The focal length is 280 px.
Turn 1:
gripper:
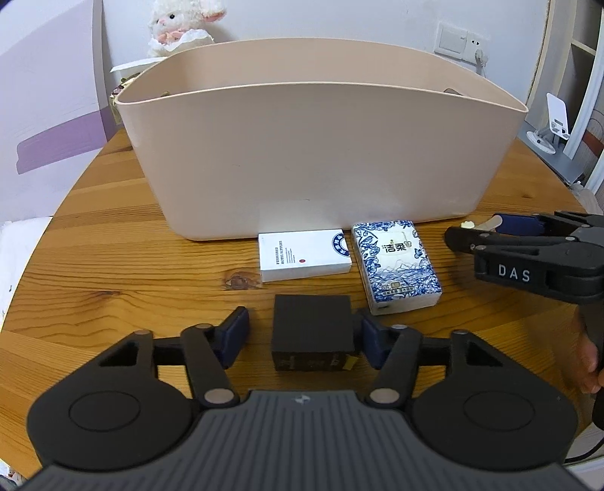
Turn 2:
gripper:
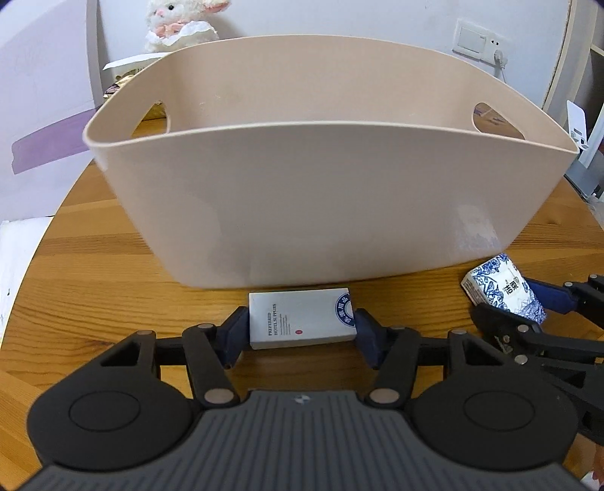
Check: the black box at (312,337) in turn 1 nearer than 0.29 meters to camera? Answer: yes
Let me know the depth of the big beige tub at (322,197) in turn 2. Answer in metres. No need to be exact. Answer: approximately 0.11 meters
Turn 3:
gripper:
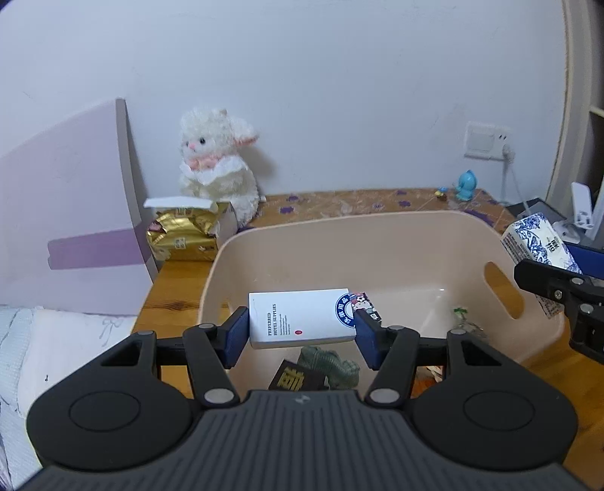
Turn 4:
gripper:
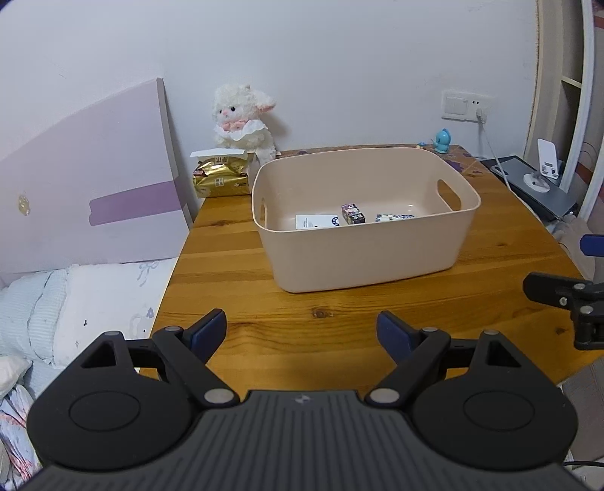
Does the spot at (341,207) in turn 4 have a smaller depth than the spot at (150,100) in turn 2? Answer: no
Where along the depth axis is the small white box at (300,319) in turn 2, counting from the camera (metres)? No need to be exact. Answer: approximately 0.14 meters
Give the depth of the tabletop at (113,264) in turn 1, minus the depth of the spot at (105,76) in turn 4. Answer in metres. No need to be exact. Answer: -0.37 meters
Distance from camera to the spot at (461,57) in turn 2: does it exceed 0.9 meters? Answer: no
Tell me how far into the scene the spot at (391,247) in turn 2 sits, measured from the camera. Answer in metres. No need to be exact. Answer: approximately 0.14 meters
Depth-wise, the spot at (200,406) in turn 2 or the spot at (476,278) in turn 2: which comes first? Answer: the spot at (200,406) in turn 2
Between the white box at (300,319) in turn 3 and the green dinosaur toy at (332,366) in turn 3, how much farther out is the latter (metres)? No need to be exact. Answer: approximately 0.08 meters
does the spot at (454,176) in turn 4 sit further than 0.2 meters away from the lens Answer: yes
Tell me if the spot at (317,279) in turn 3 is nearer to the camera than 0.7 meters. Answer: yes
